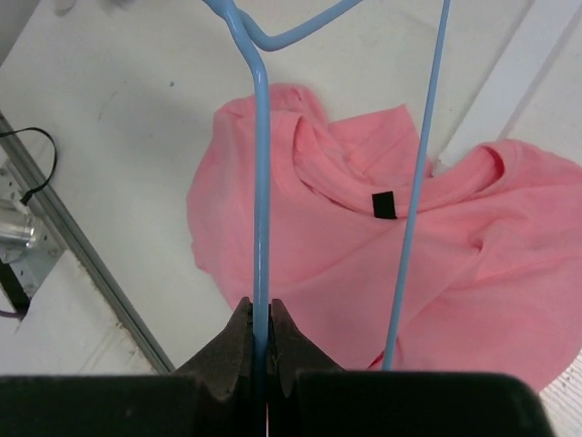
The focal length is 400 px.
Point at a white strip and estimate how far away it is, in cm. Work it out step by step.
Pixel: (513, 78)
Edges: (489, 75), (526, 98)
Span in the image = sqrt((526 - 489)**2 + (98 - 75)**2) = 44 px
True span ~ 3.0 cm
Depth = focal length * true span / span in the image = 400 * 3.0 / 44 = 27.3 cm
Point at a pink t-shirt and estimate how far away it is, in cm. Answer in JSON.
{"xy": [493, 302], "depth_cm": 24.8}
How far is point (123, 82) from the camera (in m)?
0.488
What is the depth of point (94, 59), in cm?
52.0
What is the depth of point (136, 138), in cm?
46.5
